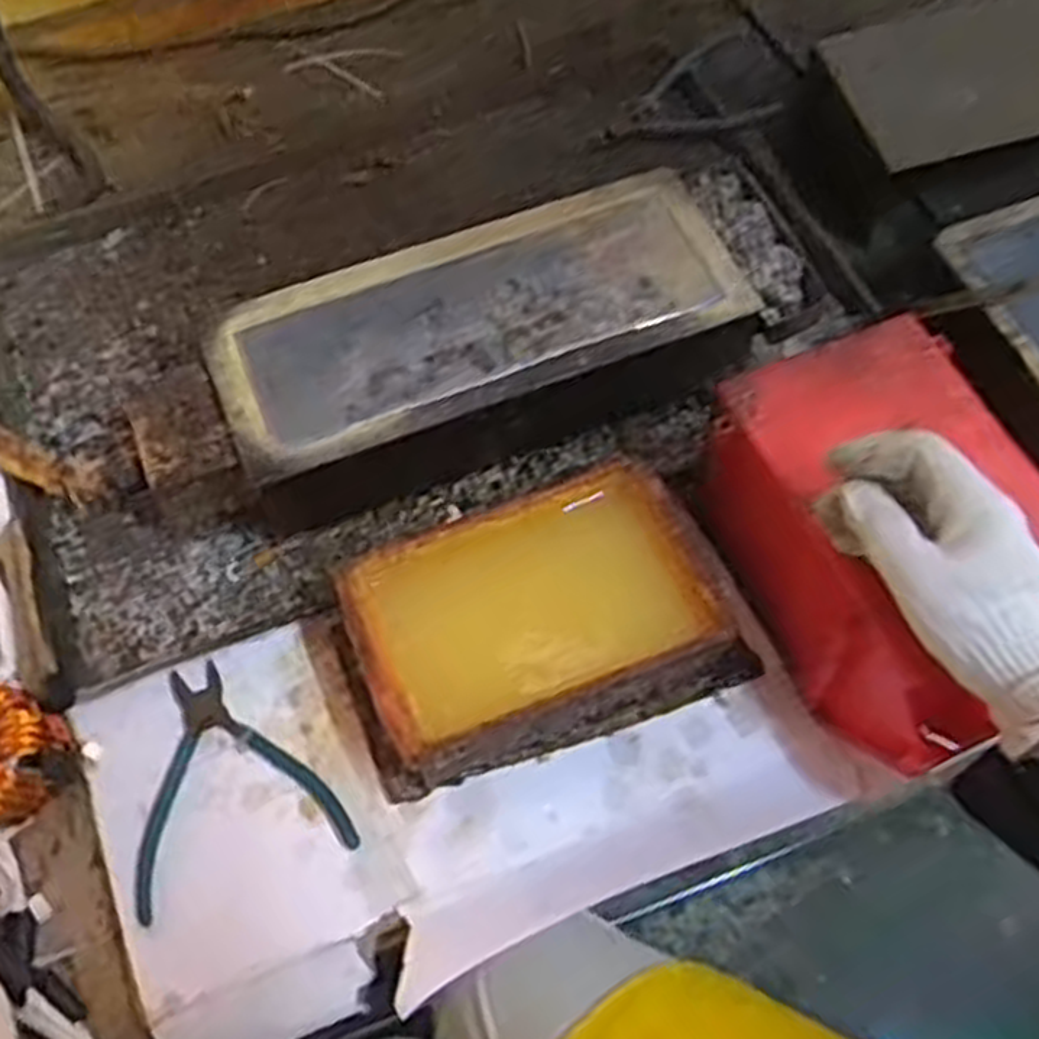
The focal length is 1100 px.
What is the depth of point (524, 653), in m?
0.613
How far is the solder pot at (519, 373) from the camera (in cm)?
74.0
